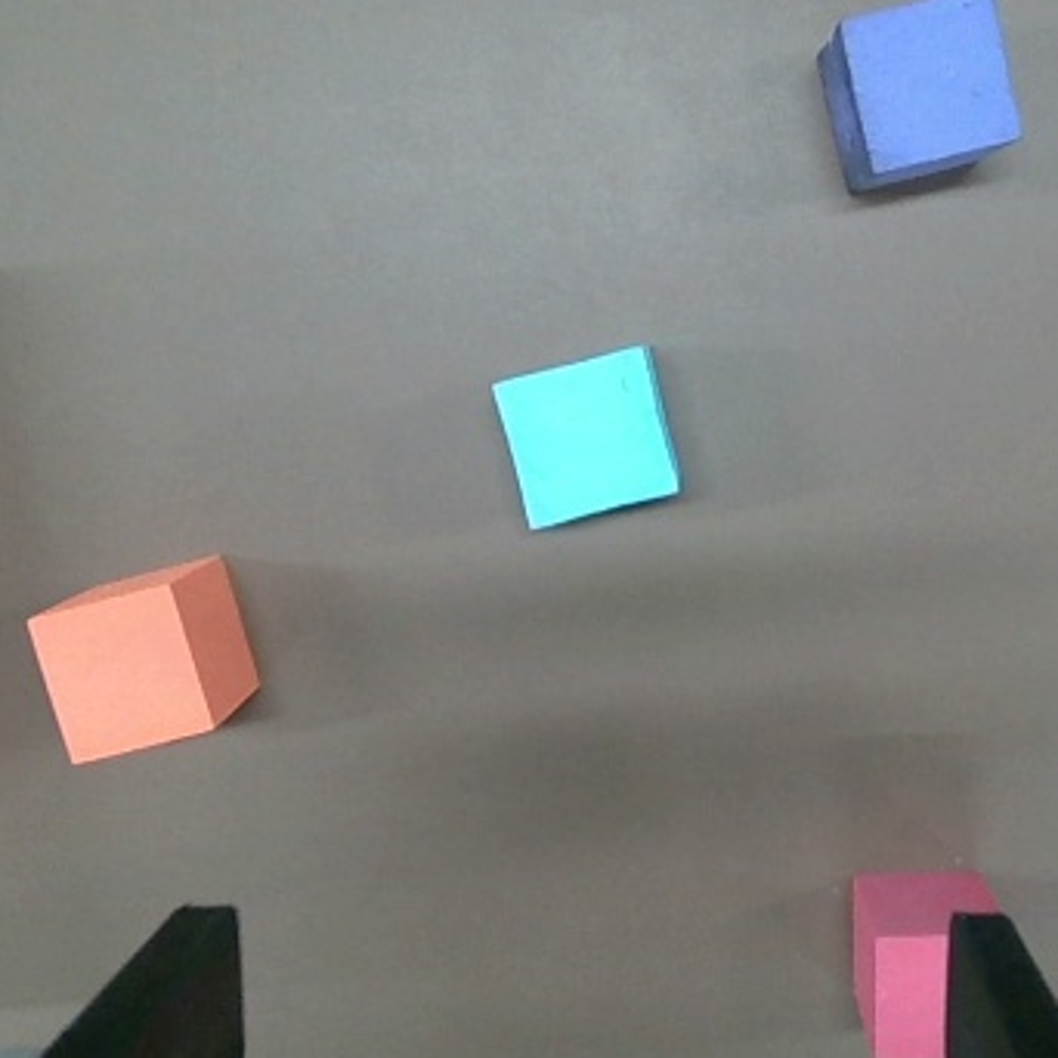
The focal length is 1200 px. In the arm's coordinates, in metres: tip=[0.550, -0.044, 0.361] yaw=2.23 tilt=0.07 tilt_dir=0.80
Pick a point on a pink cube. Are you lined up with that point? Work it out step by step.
Pink cube: at (901, 914)
Spot straight below the gripper: (644, 496)
Error right in the picture ≈ 0.110 m
Error up in the picture ≈ -0.179 m
Picture right, in the arm's axes = (cos(yaw), sin(yaw)) = (cos(2.23), sin(2.23)) = (-0.612, 0.790)
Picture up, in the arm's axes = (-sin(yaw), cos(yaw)) = (-0.790, -0.612)
Move = error right × picture right + error up × picture up = 0.110 × (-0.612, 0.790) + (-0.179) × (-0.790, -0.612) = (0.074, 0.196) m
Goal = tip + move = (0.550, -0.044) + (0.074, 0.196) = (0.624, 0.152) m
Distance to move = √(0.074² + 0.196²) = 0.210 m
Lined up (within 0.02 m)? 0.210 ≥ 0.02, so no
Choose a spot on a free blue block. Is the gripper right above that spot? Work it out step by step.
Free blue block: at (917, 72)
Spot straight below the gripper: (644, 496)
Error right in the picture ≈ 0.107 m
Error up in the picture ≈ 0.170 m
Picture right, in the arm's axes = (cos(yaw), sin(yaw)) = (cos(2.23), sin(2.23)) = (-0.612, 0.790)
Picture up, in the arm's axes = (-sin(yaw), cos(yaw)) = (-0.790, -0.612)
Move = error right × picture right + error up × picture up = 0.107 × (-0.612, 0.790) + 0.170 × (-0.790, -0.612) = (-0.200, -0.020) m
Goal = tip + move = (0.550, -0.044) + (-0.200, -0.020) = (0.350, -0.064) m
Distance to move = √((-0.200)² + (-0.020)²) = 0.201 m
Lined up (within 0.02 m)? 0.201 ≥ 0.02, so no
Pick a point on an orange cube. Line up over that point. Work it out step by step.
Orange cube: at (146, 657)
Spot straight below the gripper: (644, 496)
Error right in the picture ≈ -0.196 m
Error up in the picture ≈ -0.049 m
Picture right, in the arm's axes = (cos(yaw), sin(yaw)) = (cos(2.23), sin(2.23)) = (-0.612, 0.790)
Picture up, in the arm's axes = (-sin(yaw), cos(yaw)) = (-0.790, -0.612)
Move = error right × picture right + error up × picture up = -0.196 × (-0.612, 0.790) + (-0.049) × (-0.790, -0.612) = (0.159, -0.125) m
Goal = tip + move = (0.550, -0.044) + (0.159, -0.125) = (0.709, -0.169) m
Distance to move = √(0.159² + (-0.125)²) = 0.202 m
Lined up before the move (within 0.02 m)? 0.202 ≥ 0.02, so no
